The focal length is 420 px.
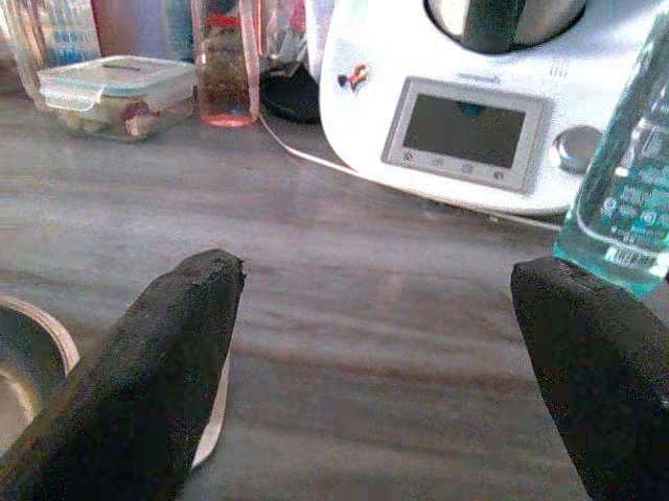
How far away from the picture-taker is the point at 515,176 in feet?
1.117

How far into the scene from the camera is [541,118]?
0.348 meters

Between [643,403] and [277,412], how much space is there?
0.502 ft

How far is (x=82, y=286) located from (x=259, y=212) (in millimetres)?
138

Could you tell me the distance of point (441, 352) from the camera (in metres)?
0.228

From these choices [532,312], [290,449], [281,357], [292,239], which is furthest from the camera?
[292,239]

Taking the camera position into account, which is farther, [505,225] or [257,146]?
[257,146]

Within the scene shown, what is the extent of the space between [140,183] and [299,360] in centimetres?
24.1

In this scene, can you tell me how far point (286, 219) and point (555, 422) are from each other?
269 mm

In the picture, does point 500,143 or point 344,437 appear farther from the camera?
point 500,143

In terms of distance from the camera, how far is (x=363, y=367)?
0.701ft

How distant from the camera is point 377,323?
9.56 inches

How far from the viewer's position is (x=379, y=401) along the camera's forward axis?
0.198m

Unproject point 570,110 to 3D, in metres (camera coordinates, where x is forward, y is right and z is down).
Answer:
(0.345, 0.189, -0.110)

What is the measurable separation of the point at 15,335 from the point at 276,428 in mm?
116

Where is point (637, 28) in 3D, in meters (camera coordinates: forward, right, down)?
(0.355, 0.249, -0.180)

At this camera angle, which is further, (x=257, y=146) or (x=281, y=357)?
(x=257, y=146)

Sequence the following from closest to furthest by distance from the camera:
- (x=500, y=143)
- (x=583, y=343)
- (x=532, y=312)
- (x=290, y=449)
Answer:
(x=583, y=343)
(x=532, y=312)
(x=290, y=449)
(x=500, y=143)

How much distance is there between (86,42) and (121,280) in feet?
1.296

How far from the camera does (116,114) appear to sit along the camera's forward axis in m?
0.418

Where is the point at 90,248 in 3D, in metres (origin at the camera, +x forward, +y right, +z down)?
(0.277, -0.161, 0.003)

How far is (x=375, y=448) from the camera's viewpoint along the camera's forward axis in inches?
6.97

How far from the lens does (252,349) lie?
217 millimetres
